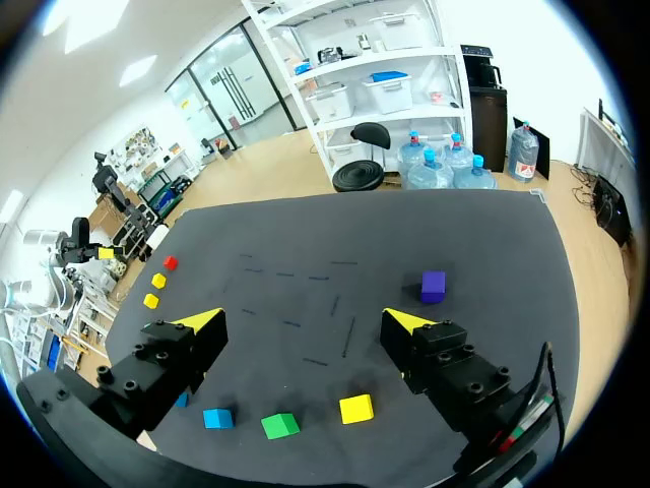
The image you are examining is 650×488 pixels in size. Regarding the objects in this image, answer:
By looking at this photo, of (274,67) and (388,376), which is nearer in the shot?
(388,376)

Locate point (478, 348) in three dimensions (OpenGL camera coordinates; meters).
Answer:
(0.201, -0.134, -0.172)

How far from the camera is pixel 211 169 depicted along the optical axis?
3850 millimetres

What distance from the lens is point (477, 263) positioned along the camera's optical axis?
0.241m

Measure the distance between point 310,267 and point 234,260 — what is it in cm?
19.3

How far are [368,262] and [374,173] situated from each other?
3.096 ft

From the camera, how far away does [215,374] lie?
0.907 ft

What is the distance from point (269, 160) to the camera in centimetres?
283.9

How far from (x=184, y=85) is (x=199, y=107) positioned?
0.623m

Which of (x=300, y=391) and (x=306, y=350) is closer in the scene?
(x=300, y=391)

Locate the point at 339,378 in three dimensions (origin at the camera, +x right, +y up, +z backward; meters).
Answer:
(0.035, -0.174, -0.221)

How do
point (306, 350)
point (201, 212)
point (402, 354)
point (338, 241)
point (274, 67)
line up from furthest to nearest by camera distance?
point (274, 67), point (201, 212), point (338, 241), point (306, 350), point (402, 354)

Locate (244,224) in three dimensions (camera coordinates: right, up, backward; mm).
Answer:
(-172, 32, -537)

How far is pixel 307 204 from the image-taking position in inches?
19.18

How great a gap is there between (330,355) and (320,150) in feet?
5.138

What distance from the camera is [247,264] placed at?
0.429 m

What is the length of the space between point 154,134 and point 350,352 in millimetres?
4817

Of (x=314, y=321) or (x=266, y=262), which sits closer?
(x=314, y=321)

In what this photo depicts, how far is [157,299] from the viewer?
466 millimetres

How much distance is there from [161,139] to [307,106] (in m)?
3.748

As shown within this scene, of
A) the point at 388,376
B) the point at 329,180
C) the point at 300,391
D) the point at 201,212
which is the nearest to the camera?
the point at 388,376

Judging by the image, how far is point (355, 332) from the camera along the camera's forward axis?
0.842ft

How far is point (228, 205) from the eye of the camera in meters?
0.650
